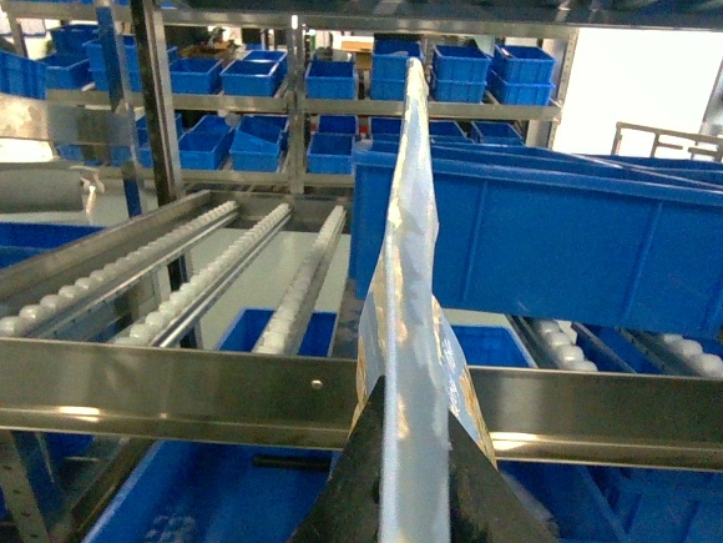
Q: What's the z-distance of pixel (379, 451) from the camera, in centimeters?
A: 7.5 centimeters from the camera.
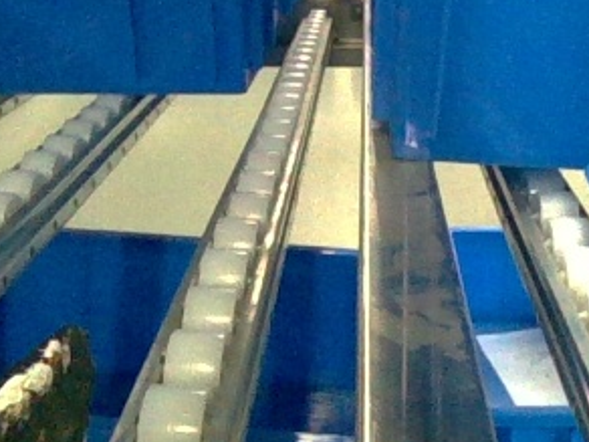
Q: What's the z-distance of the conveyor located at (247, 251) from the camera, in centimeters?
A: 41.1 centimeters from the camera.
